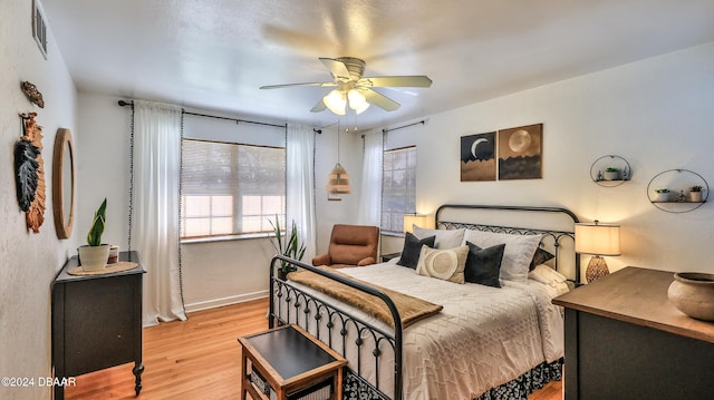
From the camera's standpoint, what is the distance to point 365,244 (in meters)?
4.71

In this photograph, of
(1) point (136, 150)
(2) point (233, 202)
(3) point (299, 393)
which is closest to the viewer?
(3) point (299, 393)

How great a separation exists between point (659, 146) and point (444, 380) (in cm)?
247

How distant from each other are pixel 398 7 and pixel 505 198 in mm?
2447

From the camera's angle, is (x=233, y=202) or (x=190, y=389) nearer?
(x=190, y=389)

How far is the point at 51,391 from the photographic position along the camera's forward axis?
219 centimetres

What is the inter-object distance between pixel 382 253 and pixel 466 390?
332 cm

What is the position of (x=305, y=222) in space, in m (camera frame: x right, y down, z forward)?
(-0.78, 0.33, 5.00)

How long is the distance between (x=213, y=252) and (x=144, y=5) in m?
3.12

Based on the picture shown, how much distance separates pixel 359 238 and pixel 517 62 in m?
2.93

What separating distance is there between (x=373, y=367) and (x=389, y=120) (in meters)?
3.64

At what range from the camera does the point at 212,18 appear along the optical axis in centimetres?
204

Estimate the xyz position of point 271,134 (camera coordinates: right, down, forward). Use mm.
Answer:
(-1232, -950, 4820)

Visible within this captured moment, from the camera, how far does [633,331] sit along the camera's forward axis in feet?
4.97

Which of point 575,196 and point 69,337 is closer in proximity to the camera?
point 69,337

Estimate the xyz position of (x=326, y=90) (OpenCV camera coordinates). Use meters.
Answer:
(-0.32, -1.15, 3.50)

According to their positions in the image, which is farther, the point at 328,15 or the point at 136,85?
the point at 136,85

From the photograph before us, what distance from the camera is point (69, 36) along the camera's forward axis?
2.28 meters

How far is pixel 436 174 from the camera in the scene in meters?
4.33

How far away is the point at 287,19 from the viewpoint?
2041 millimetres

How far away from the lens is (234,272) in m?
4.55

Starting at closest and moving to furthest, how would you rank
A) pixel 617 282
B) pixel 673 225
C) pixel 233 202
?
1. pixel 617 282
2. pixel 673 225
3. pixel 233 202

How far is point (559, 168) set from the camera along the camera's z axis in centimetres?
319
